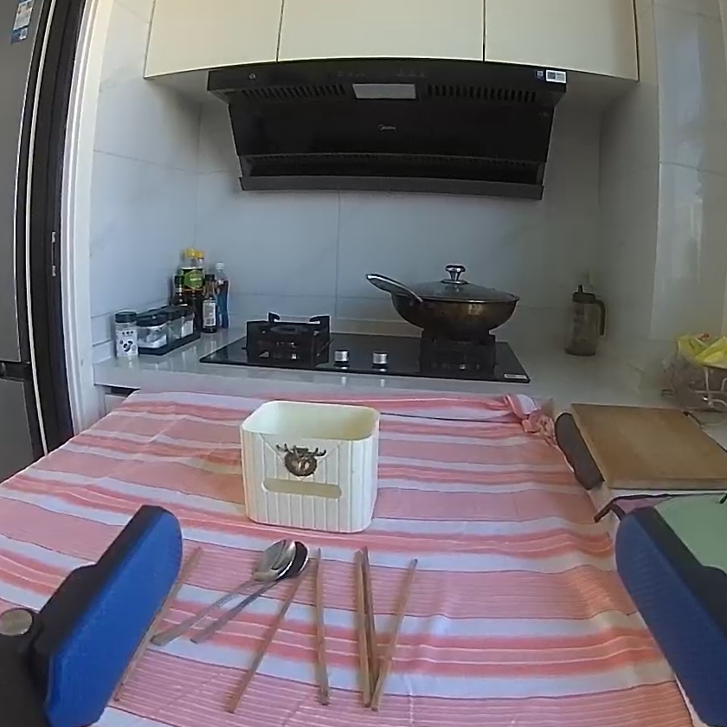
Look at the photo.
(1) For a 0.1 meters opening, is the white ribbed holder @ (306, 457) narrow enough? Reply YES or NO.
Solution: NO
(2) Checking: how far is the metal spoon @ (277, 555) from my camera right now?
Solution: 0.541 meters
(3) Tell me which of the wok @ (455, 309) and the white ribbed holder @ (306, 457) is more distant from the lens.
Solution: the wok
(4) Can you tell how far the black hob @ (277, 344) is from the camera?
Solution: 1.319 meters
